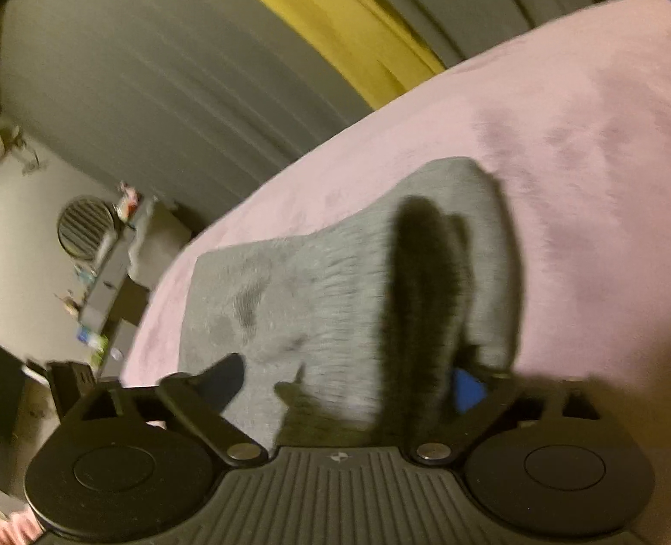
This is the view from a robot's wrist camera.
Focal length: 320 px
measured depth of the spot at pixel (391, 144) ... 33 cm
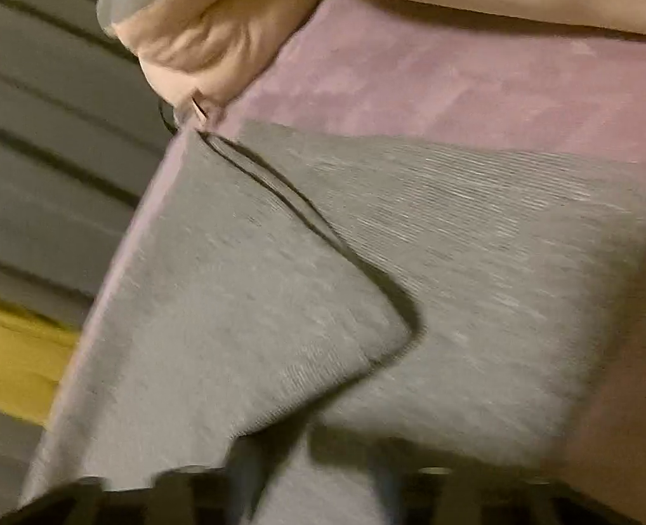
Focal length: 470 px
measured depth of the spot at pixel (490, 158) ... 18 cm
